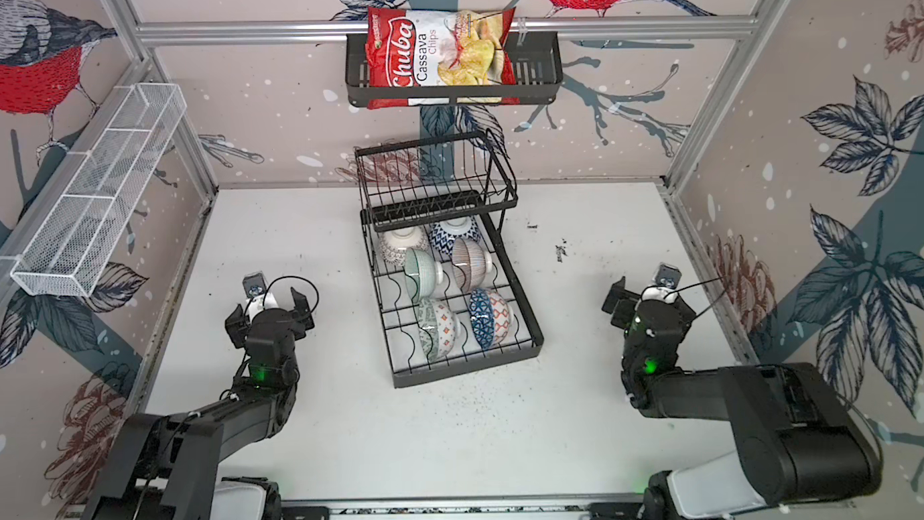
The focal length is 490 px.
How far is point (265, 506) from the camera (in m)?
0.65
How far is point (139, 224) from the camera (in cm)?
99.3
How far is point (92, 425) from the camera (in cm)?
83.6
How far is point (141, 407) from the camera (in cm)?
93.1
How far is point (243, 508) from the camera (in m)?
0.60
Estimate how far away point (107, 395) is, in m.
0.88
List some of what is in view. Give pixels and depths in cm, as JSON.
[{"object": "white red dotted bowl", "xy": [396, 244], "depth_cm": 103.5}, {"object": "orange and blue patterned bowl", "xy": [445, 233], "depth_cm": 104.7}, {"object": "maroon striped bowl", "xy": [471, 265], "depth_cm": 95.1}, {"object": "red cassava chips bag", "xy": [407, 47], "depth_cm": 88.8}, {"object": "white wire mesh basket", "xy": [61, 253], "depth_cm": 70.9}]
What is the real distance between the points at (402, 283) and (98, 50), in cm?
70.9
